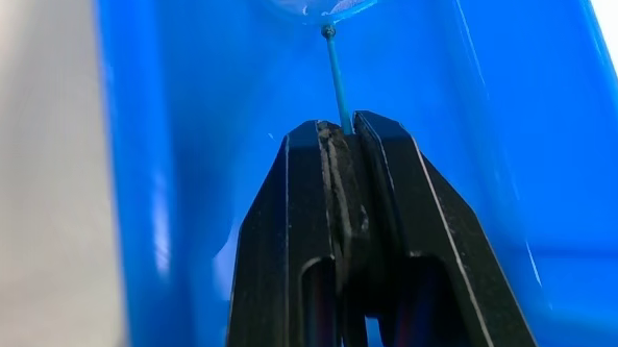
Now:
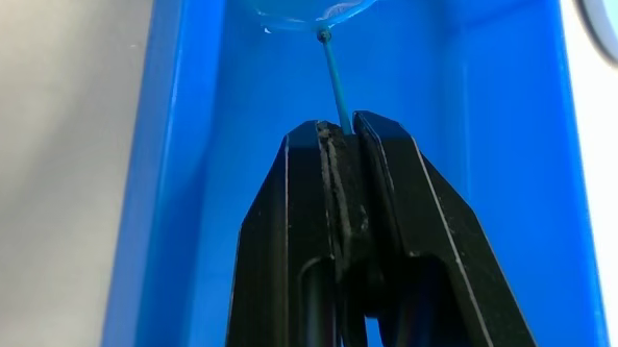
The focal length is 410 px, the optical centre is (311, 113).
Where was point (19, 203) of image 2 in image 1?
[16, 126]
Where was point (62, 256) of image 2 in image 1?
[75, 170]
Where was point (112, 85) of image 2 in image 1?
out of view
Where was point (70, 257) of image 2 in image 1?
[84, 169]
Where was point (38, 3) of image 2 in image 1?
out of view
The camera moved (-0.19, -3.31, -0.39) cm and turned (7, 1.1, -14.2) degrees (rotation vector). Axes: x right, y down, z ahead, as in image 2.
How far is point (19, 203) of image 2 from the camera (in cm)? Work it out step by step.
In image 1: (16, 126)
Lens distortion: small
Corrected for the turn = (16, 126) rotated by (-7, -1.1, 14.2) degrees = (4, 101)
Shift in y = 101 - 203 = -102 px
Pixels from centre = 101 - 113 = -12 px
Depth = (focal length * move down - pixels from centre * move ahead) / shift = (410 * (-3.31) - (-12) * (-0.39)) / (-102) = (-1357.1 - 4.68) / (-102) = -1361.78 / (-102) = 13.4 cm
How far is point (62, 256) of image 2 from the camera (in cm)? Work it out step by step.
In image 1: (75, 170)
Lens distortion: small
Corrected for the turn = (75, 170) rotated by (-7, -1.1, 14.2) degrees = (47, 160)
Shift in y = 160 - 256 = -96 px
Pixels from centre = 160 - 113 = 47 px
Depth = (focal length * move down - pixels from centre * move ahead) / shift = (410 * (-3.31) - 47 * (-0.39)) / (-96) = (-1357.1 - (-18.33)) / (-96) = -1338.77 / (-96) = 13.9 cm
